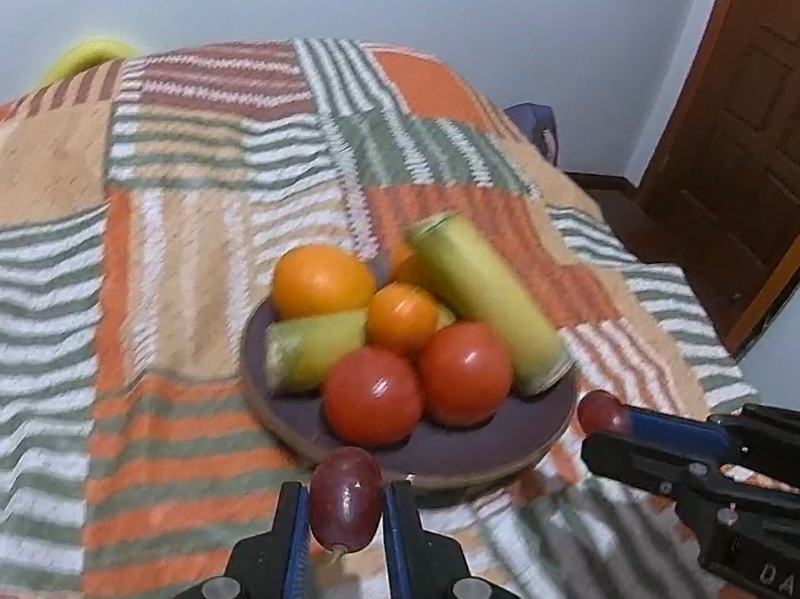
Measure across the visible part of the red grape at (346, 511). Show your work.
Physical size ≈ 2.7 cm
Edges: (346, 447), (346, 553)
Apparent size = 553 − 447 = 106 px
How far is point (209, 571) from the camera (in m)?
0.193
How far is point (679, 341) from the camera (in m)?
0.330
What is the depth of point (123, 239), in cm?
32.0
